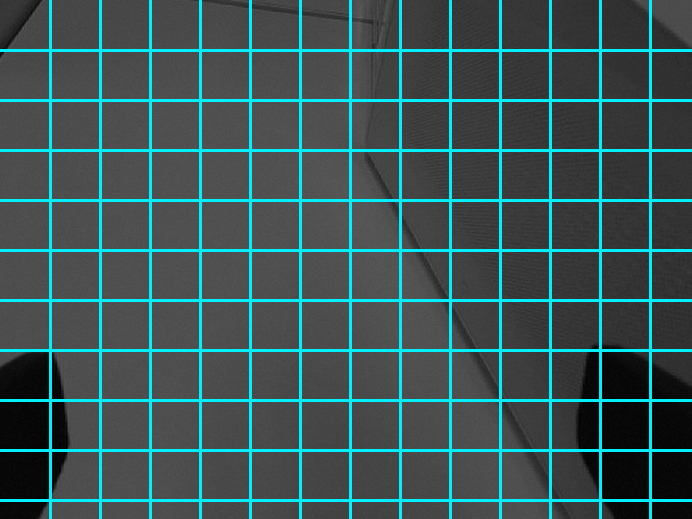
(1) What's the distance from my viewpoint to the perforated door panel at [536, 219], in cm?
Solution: about 39.0 centimetres
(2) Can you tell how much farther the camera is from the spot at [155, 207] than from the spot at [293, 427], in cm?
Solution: about 11.1 centimetres
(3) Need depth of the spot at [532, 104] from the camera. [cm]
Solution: about 37.4 centimetres
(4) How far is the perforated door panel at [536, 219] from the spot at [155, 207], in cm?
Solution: about 27.1 centimetres
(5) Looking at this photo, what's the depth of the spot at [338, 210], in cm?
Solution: about 56.6 centimetres
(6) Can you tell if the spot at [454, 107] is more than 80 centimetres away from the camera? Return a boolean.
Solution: false
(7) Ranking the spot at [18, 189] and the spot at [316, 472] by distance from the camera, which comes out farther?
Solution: the spot at [18, 189]
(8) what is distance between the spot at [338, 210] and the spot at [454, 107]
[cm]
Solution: about 14.3 centimetres
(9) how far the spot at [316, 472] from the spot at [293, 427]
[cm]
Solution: about 3.0 centimetres
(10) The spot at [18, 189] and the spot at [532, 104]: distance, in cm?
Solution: about 35.0 centimetres
